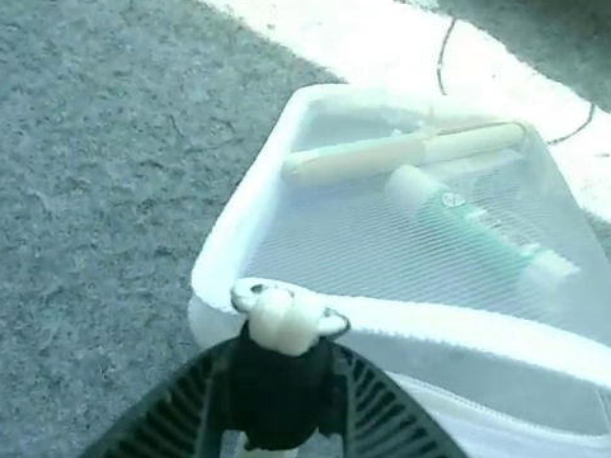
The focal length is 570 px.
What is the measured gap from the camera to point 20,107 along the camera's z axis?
30.0cm

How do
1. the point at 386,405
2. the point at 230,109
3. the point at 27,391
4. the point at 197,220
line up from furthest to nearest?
1. the point at 230,109
2. the point at 197,220
3. the point at 27,391
4. the point at 386,405

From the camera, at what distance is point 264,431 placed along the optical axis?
0.114 m

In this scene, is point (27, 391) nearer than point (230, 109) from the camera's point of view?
Yes

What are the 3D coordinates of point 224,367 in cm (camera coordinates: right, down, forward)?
(-1.6, 2.7, 11.0)

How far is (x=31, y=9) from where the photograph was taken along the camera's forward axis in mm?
333

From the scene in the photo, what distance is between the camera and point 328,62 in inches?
13.18

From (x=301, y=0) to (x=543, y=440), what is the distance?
0.293 meters

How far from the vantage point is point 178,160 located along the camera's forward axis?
11.51 inches

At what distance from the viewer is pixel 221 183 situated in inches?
11.35

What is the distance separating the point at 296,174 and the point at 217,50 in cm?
12.8

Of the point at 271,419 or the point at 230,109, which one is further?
the point at 230,109

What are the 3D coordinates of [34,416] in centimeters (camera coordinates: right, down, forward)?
(-10.8, 7.5, 22.8)

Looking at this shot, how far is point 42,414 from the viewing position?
229 millimetres

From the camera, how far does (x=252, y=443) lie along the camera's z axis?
0.389ft

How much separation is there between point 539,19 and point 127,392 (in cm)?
32.9

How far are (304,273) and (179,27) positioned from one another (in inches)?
7.34
